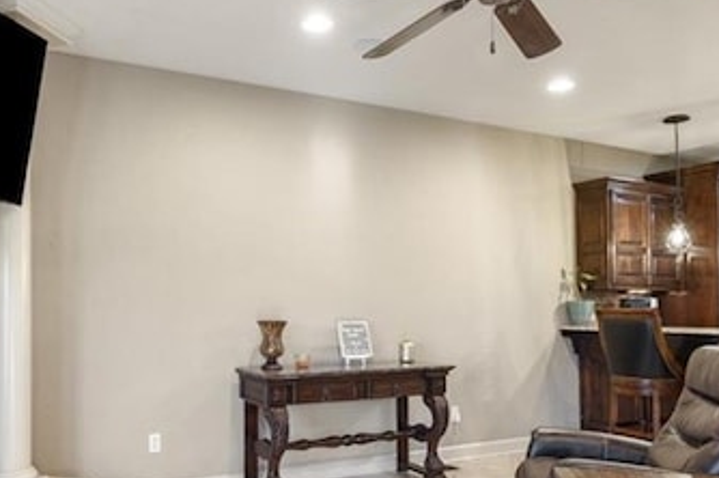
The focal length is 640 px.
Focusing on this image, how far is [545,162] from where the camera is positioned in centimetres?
588

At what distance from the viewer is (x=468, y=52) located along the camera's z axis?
404 centimetres

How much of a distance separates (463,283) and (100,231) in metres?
2.84

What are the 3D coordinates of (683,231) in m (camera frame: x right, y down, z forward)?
(2.55, -0.01, 5.76)

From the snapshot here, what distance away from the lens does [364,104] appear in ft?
15.9

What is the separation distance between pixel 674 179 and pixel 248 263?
4.25 m

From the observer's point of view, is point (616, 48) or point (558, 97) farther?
point (558, 97)

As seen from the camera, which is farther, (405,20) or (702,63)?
(702,63)

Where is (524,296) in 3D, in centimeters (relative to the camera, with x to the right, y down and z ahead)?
(131, 50, 558)

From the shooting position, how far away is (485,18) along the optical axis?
11.9ft

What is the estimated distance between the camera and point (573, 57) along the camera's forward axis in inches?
167

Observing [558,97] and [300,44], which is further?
[558,97]

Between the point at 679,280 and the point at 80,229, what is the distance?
205 inches

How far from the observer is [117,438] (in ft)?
11.6

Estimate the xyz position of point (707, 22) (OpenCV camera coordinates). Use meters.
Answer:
(1.77, -1.09, 3.90)

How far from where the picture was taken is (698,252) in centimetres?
627

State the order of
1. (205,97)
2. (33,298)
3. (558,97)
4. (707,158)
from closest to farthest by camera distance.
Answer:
(33,298)
(205,97)
(558,97)
(707,158)

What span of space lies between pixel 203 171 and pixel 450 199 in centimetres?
205

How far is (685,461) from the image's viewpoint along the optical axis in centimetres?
259

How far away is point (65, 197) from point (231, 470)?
1.96m

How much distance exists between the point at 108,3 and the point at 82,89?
2.22ft

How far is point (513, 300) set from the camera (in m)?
5.50

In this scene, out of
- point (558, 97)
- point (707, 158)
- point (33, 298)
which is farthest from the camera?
point (707, 158)
